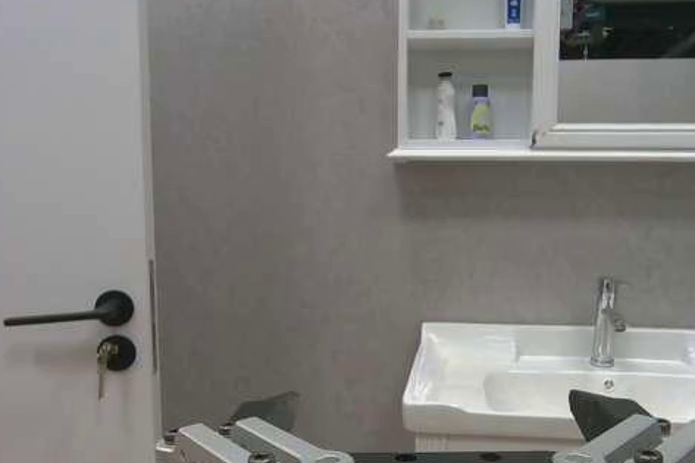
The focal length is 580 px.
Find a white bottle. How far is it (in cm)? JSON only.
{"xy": [447, 130], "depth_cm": 123.8}
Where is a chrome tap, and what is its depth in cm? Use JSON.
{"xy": [610, 321], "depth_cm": 121.7}
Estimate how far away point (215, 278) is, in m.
1.40
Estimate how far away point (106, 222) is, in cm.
79.5
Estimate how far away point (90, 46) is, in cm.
76.6
